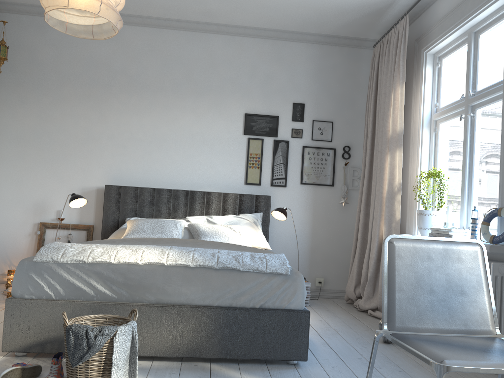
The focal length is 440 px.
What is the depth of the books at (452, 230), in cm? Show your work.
Opposite edges: (431, 230), (469, 231)
Real span ≈ 27.8 cm
Span in pixels = √((469 - 431)² + (231 - 230)²) = 38 px
Distance = focal length × real span / span in pixels = 440 × 27.8 / 38 = 321.9 cm
